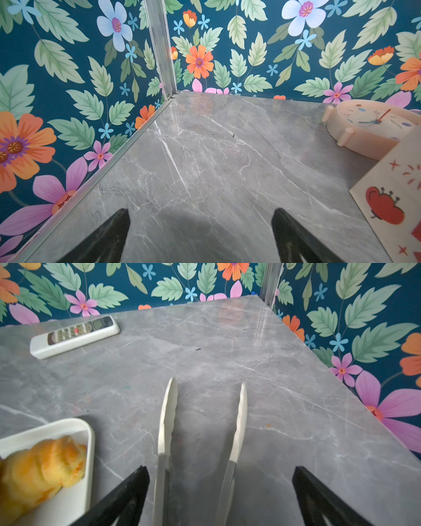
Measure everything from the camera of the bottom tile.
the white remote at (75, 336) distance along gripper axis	21.3 centimeters
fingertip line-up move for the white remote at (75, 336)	Left: 25.2 centimeters, then up: 5.0 centimeters
